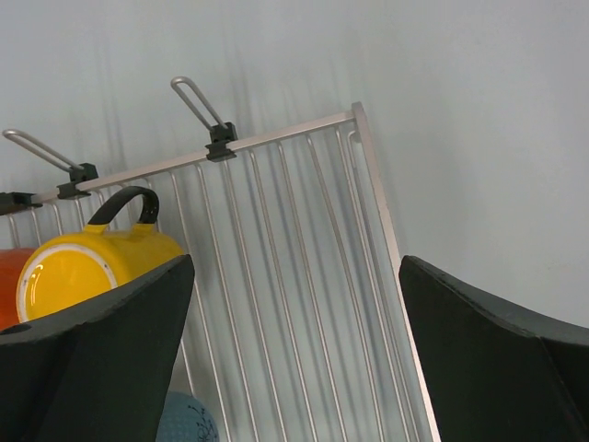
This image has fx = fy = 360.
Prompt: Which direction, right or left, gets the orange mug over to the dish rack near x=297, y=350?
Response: right

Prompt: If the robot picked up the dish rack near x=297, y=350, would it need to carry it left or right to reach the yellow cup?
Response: left

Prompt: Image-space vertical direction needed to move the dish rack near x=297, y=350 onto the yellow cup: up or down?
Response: up

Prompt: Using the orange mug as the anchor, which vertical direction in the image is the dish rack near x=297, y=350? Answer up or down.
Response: down

